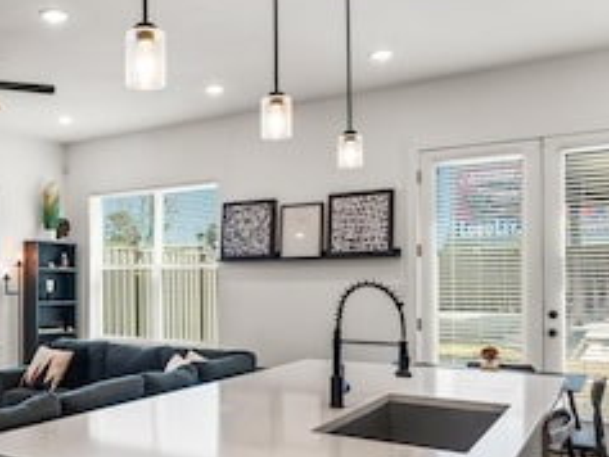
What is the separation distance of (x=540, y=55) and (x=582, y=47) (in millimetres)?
259

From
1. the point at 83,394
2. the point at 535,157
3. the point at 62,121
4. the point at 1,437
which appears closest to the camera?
the point at 1,437

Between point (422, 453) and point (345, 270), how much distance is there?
449cm

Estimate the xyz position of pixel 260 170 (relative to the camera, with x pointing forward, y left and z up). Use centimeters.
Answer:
(670, 47, 53)

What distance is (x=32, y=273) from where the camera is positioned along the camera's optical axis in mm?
6930

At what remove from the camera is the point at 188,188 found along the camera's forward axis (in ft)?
23.4

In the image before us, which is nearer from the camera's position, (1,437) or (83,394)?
(1,437)

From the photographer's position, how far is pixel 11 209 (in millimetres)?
6970

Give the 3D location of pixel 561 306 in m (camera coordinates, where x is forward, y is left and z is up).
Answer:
(5.52, -1.76, -0.59)

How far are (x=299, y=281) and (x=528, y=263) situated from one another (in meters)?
1.89

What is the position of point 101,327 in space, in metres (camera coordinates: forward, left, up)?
(7.45, 2.27, -1.10)

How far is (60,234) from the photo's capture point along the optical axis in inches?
291

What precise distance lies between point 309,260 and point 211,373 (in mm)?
1906

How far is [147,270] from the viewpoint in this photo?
24.0 ft

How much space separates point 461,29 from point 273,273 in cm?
269

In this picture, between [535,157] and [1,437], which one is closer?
[1,437]

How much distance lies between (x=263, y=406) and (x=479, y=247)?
3801 mm

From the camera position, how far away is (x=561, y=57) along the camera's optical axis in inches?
224

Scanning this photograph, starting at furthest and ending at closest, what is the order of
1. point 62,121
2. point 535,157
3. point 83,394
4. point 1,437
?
point 62,121
point 535,157
point 83,394
point 1,437

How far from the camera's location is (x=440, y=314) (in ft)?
19.4

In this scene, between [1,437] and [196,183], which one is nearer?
[1,437]

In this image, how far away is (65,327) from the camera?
7.33 metres

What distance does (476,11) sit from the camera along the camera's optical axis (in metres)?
4.64
